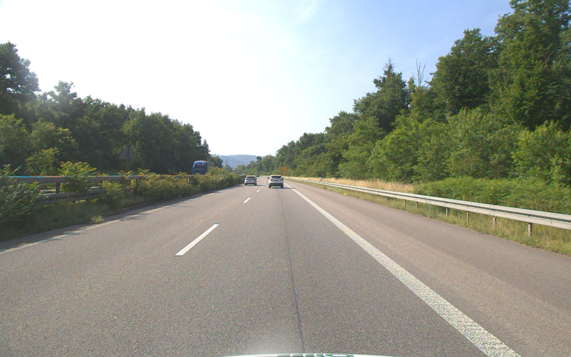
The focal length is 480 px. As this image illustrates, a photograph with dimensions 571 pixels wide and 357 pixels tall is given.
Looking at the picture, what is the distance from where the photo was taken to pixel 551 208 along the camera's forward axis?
1333 cm

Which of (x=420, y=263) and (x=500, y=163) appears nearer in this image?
(x=420, y=263)

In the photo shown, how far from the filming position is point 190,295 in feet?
20.1

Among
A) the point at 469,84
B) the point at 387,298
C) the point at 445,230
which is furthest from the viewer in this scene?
the point at 469,84

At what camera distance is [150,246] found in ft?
34.0

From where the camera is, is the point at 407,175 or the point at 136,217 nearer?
the point at 136,217

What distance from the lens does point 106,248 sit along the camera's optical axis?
10.0 meters

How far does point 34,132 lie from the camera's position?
70774mm

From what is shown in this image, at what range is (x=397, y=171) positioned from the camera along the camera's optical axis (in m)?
48.5

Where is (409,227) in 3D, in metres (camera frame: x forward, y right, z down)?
(15.00, 3.71, 1.54)

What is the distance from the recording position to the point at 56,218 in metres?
13.8

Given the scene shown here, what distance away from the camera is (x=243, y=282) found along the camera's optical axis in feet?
23.0

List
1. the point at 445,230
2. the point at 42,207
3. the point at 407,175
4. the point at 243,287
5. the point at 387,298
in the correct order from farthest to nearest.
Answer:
1. the point at 407,175
2. the point at 445,230
3. the point at 42,207
4. the point at 243,287
5. the point at 387,298

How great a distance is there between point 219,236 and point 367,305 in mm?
6984

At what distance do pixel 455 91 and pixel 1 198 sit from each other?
5610 centimetres

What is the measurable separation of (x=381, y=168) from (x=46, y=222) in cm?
4695

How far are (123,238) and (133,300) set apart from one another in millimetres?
5885

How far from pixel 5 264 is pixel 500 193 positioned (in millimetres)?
15300

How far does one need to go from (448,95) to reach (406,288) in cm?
5782

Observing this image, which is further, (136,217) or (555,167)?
(555,167)

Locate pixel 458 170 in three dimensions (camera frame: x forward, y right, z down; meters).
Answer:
(30.86, 10.81, -0.32)

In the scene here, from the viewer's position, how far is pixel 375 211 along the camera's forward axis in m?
21.7

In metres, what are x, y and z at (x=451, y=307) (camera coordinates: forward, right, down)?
(5.76, 1.94, 1.50)
